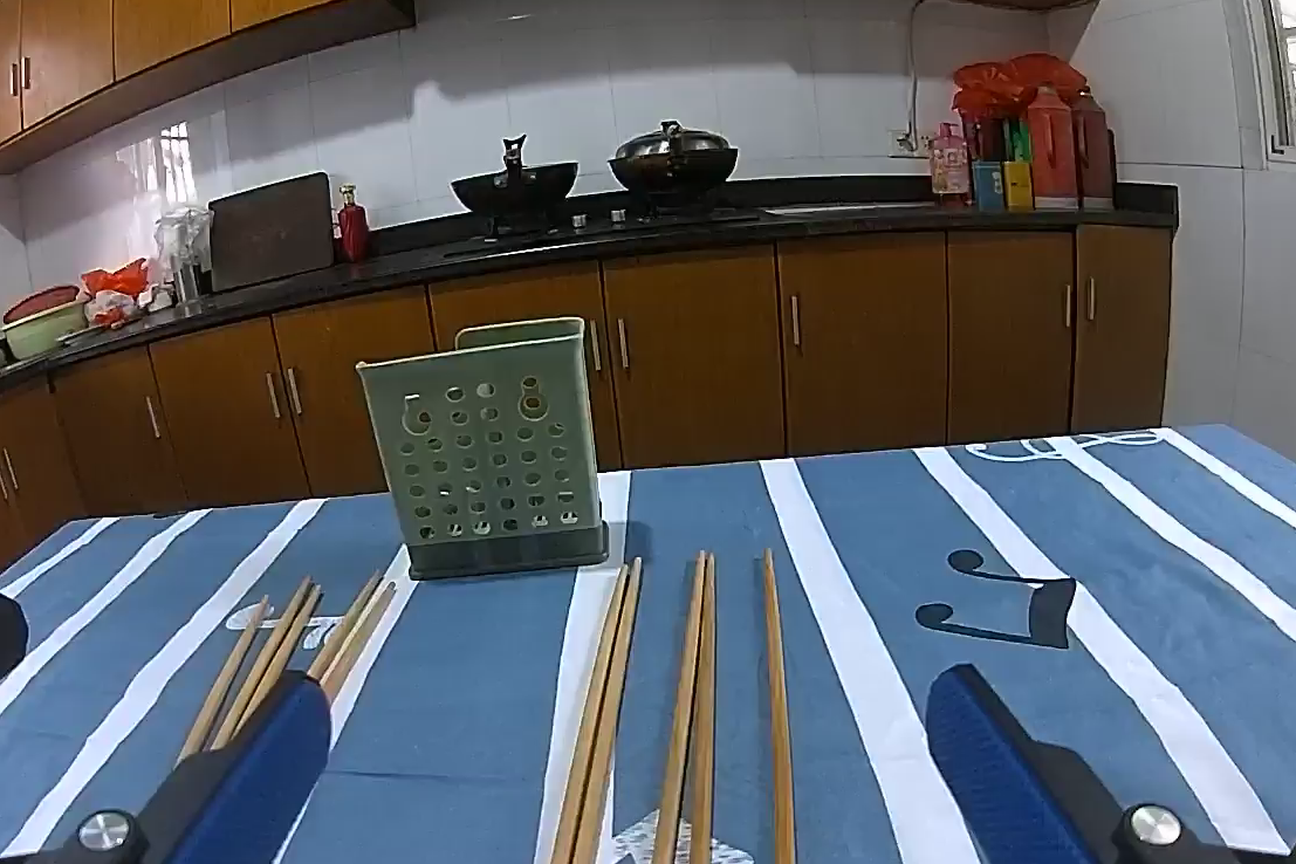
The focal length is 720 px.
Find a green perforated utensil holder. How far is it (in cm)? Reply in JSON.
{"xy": [481, 430], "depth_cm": 41.2}
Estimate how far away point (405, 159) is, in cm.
188.4
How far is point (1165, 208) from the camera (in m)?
1.471
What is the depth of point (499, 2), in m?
1.732
